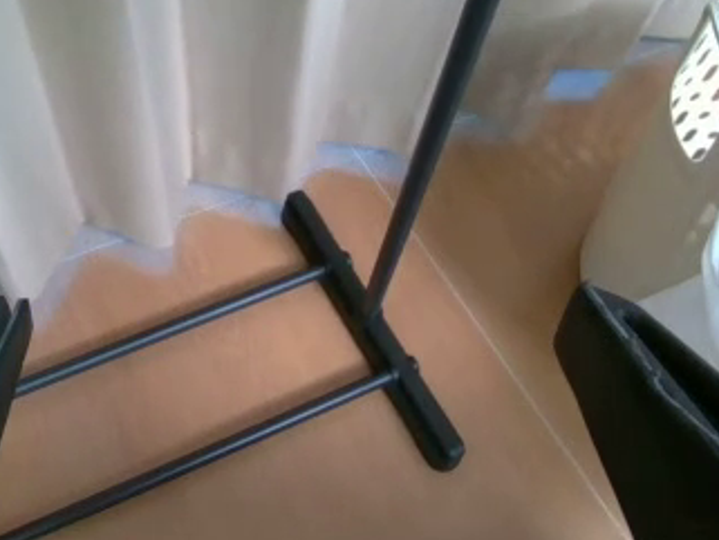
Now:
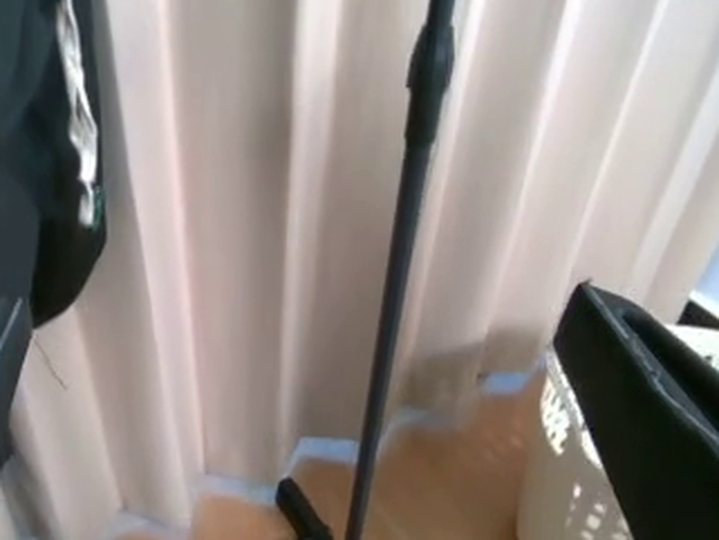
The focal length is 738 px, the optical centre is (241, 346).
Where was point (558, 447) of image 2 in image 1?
[700, 147]
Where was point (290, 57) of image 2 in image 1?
out of view
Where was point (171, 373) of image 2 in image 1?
[143, 12]
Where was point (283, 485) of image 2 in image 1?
[292, 199]
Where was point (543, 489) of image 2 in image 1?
[647, 209]
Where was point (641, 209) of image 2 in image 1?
out of view
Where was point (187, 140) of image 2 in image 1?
out of view
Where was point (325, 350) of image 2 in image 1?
[365, 7]
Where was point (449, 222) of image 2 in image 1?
out of view
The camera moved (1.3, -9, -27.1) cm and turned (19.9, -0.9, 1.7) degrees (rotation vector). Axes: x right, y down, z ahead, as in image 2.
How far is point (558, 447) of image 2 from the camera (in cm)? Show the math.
In image 1: (700, 147)
Lens distortion: small
Without the rotation = (700, 147) rotated by (-19.9, 0.9, -1.7) degrees = (698, 394)
Disparity in x = 698 - 558 = 140 px
Pixels from centre = 698 - 241 = 457 px
Depth = (focal length * move right - pixels from centre * move ahead) / disparity = (738 * 1.3 - 457 * (-27.1)) / 140 = (959.4 - (-12384.7)) / 140 = 13344.1 / 140 = 95.3 cm
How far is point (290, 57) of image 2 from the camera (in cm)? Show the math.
In image 1: out of view, so can't triangulate
Depth ≈ 75.0 cm
